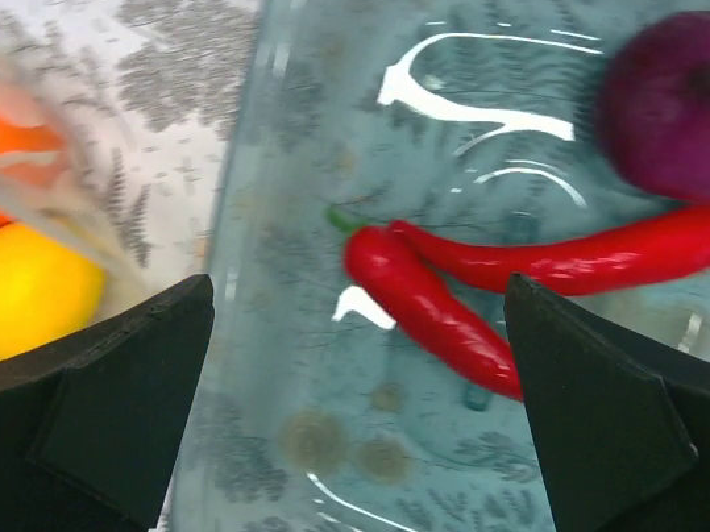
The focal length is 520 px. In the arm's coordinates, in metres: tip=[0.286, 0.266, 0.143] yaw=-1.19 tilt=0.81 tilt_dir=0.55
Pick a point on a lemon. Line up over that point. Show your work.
Lemon: pixel (17, 291)
Spot straight below the gripper: (397, 244)
Error right in the image ≈ -0.176 m
Error up in the image ≈ -0.021 m
Image right, in the arm's axes = (cos(yaw), sin(yaw)) = (cos(-1.19), sin(-1.19)) = (0.372, -0.928)
Image up, in the arm's axes = (-sin(yaw), cos(yaw)) = (0.928, 0.372)
Move = error right × image right + error up × image up = -0.176 × (0.372, -0.928) + (-0.021) × (0.928, 0.372) = (-0.085, 0.156) m
Target = tip + move = (0.286, 0.266) + (-0.085, 0.156) = (0.201, 0.422) m
Distance to move = √((-0.085)² + 0.156²) = 0.178 m
Lined up already (within 0.02 m)? 0.178 ≥ 0.02, so no
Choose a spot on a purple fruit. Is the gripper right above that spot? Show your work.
Purple fruit: pixel (692, 96)
Spot straight below the gripper: (397, 244)
Error right in the image ≈ 0.116 m
Error up in the image ≈ 0.063 m
Image right, in the arm's axes = (cos(yaw), sin(yaw)) = (cos(-1.19), sin(-1.19)) = (0.372, -0.928)
Image up, in the arm's axes = (-sin(yaw), cos(yaw)) = (0.928, 0.372)
Move = error right × image right + error up × image up = 0.116 × (0.372, -0.928) + 0.063 × (0.928, 0.372) = (0.102, -0.084) m
Target = tip + move = (0.286, 0.266) + (0.102, -0.084) = (0.388, 0.182) m
Distance to move = √(0.102² + (-0.084)²) = 0.132 m
Lined up (within 0.02 m)? 0.132 ≥ 0.02, so no
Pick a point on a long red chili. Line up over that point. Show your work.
Long red chili: pixel (673, 245)
Spot straight below the gripper: (397, 244)
Error right in the image ≈ 0.120 m
Error up in the image ≈ 0.004 m
Image right, in the arm's axes = (cos(yaw), sin(yaw)) = (cos(-1.19), sin(-1.19)) = (0.372, -0.928)
Image up, in the arm's axes = (-sin(yaw), cos(yaw)) = (0.928, 0.372)
Move = error right × image right + error up × image up = 0.120 × (0.372, -0.928) + 0.004 × (0.928, 0.372) = (0.048, -0.110) m
Target = tip + move = (0.286, 0.266) + (0.048, -0.110) = (0.334, 0.156) m
Distance to move = √(0.048² + (-0.110)²) = 0.120 m
Lined up already (within 0.02 m)? 0.120 ≥ 0.02, so no
